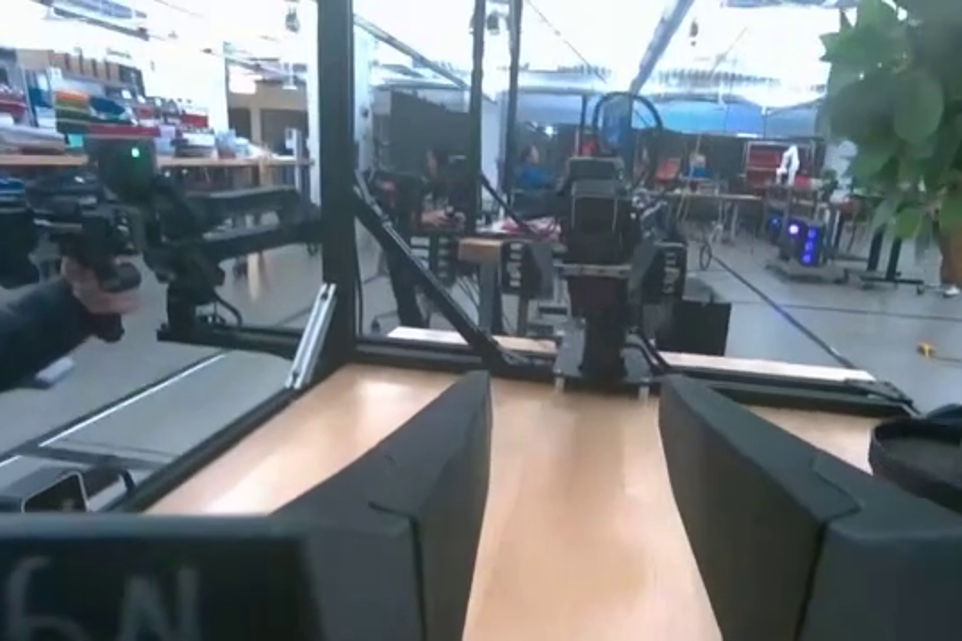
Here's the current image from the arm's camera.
Operator: The plant pot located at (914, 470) is the target. How far do I shift sideways and vertically to align?
Robot: Translate 0.253m right and 0.176m down.
Operator: Give the along-axis distance from the fingertip plane to the plant pot.
Robot: About 0.228m along the axis.
